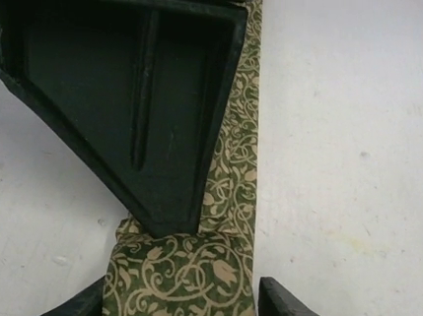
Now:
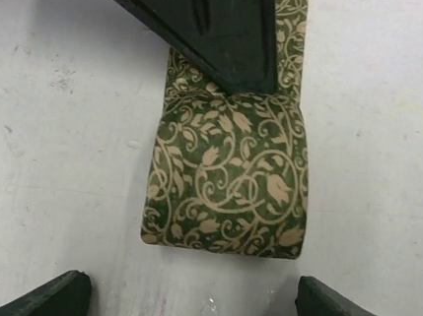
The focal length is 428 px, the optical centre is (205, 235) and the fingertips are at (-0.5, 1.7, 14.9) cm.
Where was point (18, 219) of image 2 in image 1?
out of view
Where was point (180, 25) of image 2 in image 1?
[115, 156]
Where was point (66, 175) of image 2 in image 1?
out of view
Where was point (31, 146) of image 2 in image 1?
out of view
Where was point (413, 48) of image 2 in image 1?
[335, 182]
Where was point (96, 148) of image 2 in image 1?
[18, 262]
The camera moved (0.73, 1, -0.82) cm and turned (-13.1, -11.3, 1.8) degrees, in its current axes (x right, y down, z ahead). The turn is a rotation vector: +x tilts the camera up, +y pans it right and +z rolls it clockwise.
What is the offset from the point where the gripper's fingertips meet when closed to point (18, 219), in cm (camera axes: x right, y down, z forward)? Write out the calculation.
Match in image 1: out of view, so can't triangulate
Depth by eye ≈ 16.0 cm
Right of the camera = (x − centre x) × depth / focal length = (18 − 205) × 16.0 / 428 = -7.0 cm
Down from the camera = (y − centre y) × depth / focal length = (219 − 235) × 16.0 / 428 = -0.6 cm
Offset = (right, down, depth) − fingertips = (-7.0, -0.6, 16.0) − (-0.5, 1.7, 14.9) = (-6.5, -2.3, 1.1) cm
Between the fingers? no
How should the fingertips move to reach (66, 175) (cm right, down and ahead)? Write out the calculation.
Match in image 1: out of view, so can't triangulate
Depth by eye ≈ 16.4 cm
Right of the camera = (x − centre x) × depth / focal length = (66 − 205) × 16.4 / 428 = -5.3 cm
Down from the camera = (y − centre y) × depth / focal length = (175 − 235) × 16.4 / 428 = -2.3 cm
Offset = (right, down, depth) − fingertips = (-5.3, -2.3, 16.4) − (-0.5, 1.7, 14.9) = (-4.8, -4.0, 1.5) cm
Between the fingers? no
